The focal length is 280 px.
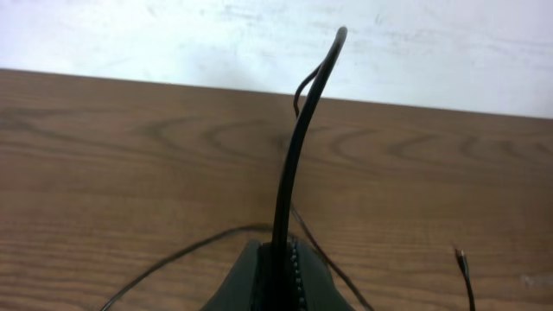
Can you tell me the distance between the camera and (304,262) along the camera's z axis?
0.248 ft

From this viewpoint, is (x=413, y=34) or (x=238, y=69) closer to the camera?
(x=413, y=34)

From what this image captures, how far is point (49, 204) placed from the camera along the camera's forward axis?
357 millimetres

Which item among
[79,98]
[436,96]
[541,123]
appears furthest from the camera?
[541,123]

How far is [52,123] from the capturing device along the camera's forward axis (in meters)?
0.414

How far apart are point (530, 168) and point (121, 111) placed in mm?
709

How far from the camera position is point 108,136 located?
1.368 ft

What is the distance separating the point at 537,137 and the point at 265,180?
0.541 m

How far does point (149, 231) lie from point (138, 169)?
0.094 meters

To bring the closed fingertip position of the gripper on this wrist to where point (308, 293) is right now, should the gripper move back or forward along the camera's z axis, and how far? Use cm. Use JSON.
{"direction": "back", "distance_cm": 3.4}

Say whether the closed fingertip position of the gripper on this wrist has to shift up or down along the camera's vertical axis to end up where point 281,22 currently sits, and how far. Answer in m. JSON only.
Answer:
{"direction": "up", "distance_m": 0.218}

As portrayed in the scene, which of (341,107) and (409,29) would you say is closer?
(409,29)

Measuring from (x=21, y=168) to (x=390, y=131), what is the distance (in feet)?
1.848

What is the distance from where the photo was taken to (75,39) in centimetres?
40.5

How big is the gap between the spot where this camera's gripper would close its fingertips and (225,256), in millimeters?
283

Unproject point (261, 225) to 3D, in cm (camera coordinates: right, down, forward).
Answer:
(-2.4, 9.4, 38.1)

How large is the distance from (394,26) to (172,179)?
0.380m

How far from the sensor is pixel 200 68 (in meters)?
0.454

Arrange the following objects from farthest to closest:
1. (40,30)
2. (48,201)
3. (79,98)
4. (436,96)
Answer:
(436,96), (79,98), (40,30), (48,201)

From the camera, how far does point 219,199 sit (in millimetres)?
391

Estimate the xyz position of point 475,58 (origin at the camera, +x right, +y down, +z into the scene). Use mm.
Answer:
(312, -155, 440)

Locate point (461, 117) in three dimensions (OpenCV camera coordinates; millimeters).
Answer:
(355, -76, 540)

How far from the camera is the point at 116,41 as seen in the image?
408 millimetres

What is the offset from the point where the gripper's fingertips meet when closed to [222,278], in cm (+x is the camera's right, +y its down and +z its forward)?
(-6.8, 11.6, 24.6)

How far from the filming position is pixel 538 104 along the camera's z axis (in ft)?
1.755

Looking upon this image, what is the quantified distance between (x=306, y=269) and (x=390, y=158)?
43.4 centimetres

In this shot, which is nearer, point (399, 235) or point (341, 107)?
point (399, 235)
